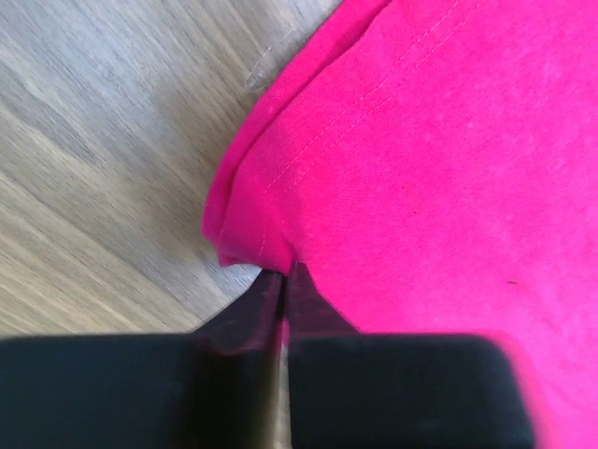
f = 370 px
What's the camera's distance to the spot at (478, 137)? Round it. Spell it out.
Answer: fourteen centimetres
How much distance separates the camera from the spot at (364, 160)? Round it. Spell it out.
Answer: fourteen centimetres
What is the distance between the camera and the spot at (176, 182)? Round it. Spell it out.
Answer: thirteen centimetres
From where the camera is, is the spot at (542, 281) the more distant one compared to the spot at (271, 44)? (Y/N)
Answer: Y
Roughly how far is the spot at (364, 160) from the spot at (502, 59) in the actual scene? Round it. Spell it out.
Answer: six centimetres
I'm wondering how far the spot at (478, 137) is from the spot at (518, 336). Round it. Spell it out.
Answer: thirteen centimetres
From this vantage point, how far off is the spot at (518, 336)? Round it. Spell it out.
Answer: twenty-one centimetres
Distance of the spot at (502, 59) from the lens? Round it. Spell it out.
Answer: twelve centimetres
